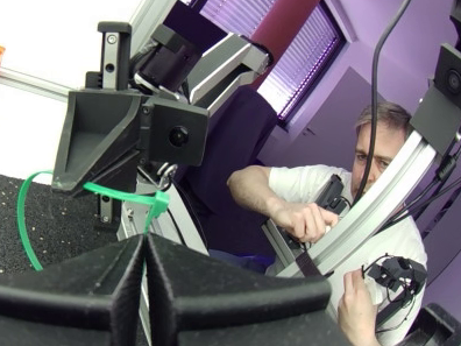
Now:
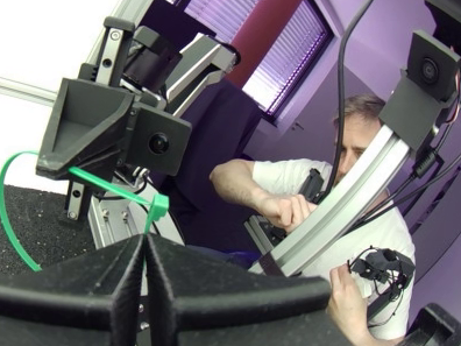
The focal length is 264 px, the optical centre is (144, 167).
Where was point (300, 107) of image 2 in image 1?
[312, 113]
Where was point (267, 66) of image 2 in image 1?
[279, 71]
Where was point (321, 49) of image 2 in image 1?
[333, 55]
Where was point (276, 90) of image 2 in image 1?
[288, 95]
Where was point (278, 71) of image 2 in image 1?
[291, 76]
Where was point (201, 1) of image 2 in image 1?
[216, 4]
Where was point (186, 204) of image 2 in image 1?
[202, 206]
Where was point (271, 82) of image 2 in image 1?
[284, 86]
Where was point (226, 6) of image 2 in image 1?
[240, 9]
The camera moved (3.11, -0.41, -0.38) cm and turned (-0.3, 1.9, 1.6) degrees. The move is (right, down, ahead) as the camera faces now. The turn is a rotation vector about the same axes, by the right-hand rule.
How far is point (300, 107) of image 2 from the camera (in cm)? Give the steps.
In image 1: (312, 113)
Lens distortion: too large to triangulate
Depth by eye ≈ 323.6 cm
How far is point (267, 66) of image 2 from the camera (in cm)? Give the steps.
In image 1: (279, 71)
Lens distortion: too large to triangulate
Depth by eye ≈ 316.8 cm
